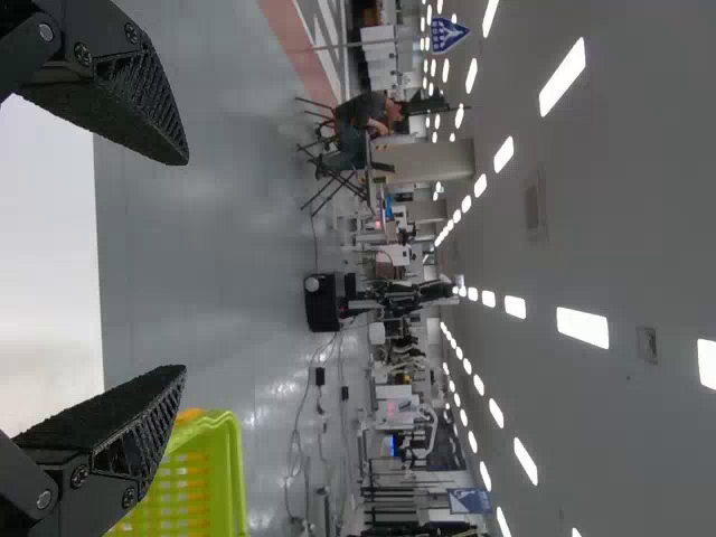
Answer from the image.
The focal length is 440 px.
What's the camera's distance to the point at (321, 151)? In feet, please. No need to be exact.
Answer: 18 feet
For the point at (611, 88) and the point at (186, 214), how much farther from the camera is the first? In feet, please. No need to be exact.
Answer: 4 feet
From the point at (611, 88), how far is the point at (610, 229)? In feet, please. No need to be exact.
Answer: 4 feet
